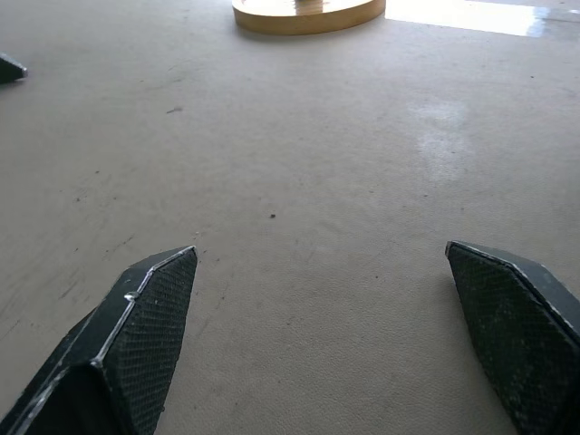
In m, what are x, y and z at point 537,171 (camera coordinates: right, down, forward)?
(0.093, -0.017, 0.129)

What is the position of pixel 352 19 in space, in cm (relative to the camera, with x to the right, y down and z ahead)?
(4.9, -14.0, 25.0)

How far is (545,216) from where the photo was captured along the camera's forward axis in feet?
0.376

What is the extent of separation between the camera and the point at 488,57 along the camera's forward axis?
0.637ft

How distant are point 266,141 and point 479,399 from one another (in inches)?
4.95

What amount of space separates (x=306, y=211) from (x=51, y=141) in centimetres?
15.4

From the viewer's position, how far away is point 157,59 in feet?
0.852

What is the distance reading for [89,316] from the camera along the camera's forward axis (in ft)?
0.227

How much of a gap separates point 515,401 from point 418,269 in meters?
0.043

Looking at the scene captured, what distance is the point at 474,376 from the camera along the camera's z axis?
85 mm

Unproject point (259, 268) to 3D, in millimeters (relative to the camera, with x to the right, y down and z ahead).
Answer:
(-8, 16, 114)

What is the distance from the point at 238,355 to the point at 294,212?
55 millimetres

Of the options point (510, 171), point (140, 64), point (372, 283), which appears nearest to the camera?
point (372, 283)

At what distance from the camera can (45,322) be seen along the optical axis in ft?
0.354

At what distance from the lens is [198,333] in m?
0.101

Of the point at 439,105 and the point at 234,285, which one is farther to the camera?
the point at 439,105

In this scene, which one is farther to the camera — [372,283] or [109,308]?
[372,283]

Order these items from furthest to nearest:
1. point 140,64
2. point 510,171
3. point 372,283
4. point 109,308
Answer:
1. point 140,64
2. point 510,171
3. point 372,283
4. point 109,308

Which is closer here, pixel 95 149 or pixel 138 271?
pixel 138 271

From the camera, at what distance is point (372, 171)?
0.464 ft

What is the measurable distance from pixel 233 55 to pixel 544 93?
0.185 meters

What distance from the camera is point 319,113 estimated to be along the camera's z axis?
176 millimetres

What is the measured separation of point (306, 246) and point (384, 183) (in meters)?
0.042
